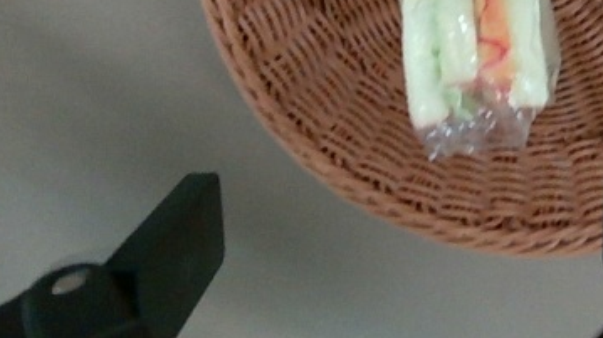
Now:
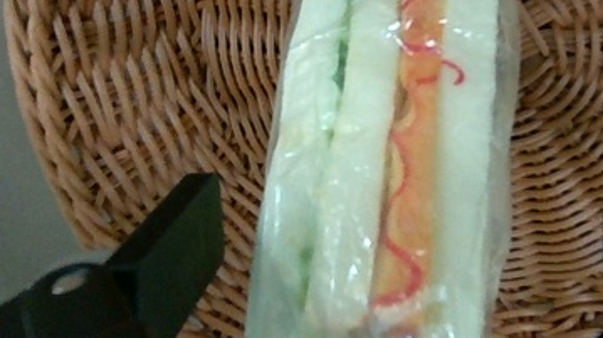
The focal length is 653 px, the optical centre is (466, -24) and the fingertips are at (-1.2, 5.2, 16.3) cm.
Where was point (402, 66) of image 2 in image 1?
out of view
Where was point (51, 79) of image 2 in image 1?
[231, 10]
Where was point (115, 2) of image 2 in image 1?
out of view
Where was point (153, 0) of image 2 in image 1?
out of view
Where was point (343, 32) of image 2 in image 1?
out of view
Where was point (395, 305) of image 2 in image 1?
[493, 67]
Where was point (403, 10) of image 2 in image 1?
out of view
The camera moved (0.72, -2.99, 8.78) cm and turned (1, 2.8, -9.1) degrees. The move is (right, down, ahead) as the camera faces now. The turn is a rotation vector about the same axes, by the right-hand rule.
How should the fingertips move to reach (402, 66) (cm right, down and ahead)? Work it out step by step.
In image 1: out of view, so can't triangulate
Depth by eye: about 14.8 cm
Right of the camera = (x - centre x) * depth / focal length = (402 - 466) * 14.8 / 653 = -1.5 cm
Down from the camera = (y - centre y) * depth / focal length = (66 - (-24)) * 14.8 / 653 = 2.0 cm
From the fingertips = (right, down, depth) - fingertips = (-1.5, 2.0, 14.8) - (-1.2, 5.2, 16.3) = (-0.3, -3.2, -1.5) cm
Between the fingers? no
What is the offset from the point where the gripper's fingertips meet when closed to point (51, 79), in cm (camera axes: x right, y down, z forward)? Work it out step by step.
In image 1: (231, 10)
Lens distortion: small
Corrected for the turn = (231, 10) rotated by (-1, -2.8, 9.1) degrees = (191, -19)
Disparity in x = 191 - 51 = 140 px
Pixels from centre = 191 - 466 = -275 px
Depth = (focal length * move right - pixels from centre * move ahead) / disparity = (653 * 0.72 - (-275) * 8.78) / 140 = (470.16 - (-2414.5)) / 140 = 2884.66 / 140 = 20.6 cm
Right of the camera = (x - centre x) * depth / focal length = (51 - 466) * 20.6 / 653 = -13.1 cm
Down from the camera = (y - centre y) * depth / focal length = (79 - (-24)) * 20.6 / 653 = 3.2 cm
From the fingertips = (right, down, depth) - fingertips = (-13.1, 3.2, 20.6) - (-1.2, 5.2, 16.3) = (-11.9, -2.0, 4.3) cm
Between the fingers? no
